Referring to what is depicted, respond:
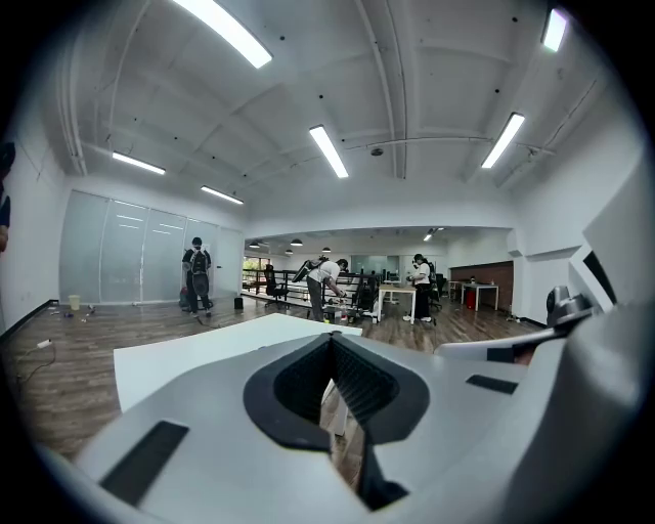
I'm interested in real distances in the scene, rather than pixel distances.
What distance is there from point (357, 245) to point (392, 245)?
1.20m

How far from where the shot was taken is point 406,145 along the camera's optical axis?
2277 mm

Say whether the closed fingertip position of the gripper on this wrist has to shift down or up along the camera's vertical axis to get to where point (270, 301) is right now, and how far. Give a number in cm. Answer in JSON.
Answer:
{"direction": "down", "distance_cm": 109.8}

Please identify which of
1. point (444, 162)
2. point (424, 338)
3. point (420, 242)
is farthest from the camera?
point (420, 242)

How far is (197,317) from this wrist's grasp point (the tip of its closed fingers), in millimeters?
3585

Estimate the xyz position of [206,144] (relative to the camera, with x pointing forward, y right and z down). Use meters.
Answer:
(2.411, -2.704, -2.605)

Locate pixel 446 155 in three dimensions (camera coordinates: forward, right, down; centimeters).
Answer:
(232.8, 244.5, -219.0)

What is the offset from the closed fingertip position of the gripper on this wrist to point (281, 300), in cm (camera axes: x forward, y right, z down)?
(438.0, -138.9, 112.9)

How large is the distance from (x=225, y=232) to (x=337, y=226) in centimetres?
361.4

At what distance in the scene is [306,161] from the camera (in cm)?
238.7

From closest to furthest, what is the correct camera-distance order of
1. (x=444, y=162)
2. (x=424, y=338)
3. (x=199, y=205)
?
(x=424, y=338) < (x=444, y=162) < (x=199, y=205)

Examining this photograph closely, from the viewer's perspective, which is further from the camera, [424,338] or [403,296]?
[403,296]

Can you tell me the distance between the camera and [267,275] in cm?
393.3

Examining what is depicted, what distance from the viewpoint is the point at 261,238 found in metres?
4.93

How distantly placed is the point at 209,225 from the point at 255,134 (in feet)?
9.82

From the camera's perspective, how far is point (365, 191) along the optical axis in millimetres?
3502

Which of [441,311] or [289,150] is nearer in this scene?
[289,150]

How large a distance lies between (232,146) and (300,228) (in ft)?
8.62

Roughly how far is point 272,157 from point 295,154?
1.739 ft

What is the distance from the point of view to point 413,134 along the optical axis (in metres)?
1.93

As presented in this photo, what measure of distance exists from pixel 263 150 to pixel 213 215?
2601 millimetres

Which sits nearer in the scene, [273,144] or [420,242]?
[273,144]

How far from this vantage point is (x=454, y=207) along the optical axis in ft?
8.90

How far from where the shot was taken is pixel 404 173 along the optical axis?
297.3 cm

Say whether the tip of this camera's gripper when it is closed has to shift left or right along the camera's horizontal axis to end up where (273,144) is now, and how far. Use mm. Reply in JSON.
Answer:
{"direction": "left", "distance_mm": 1178}

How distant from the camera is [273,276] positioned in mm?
4004

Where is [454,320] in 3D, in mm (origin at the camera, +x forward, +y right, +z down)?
(2774, 2864, 1342)
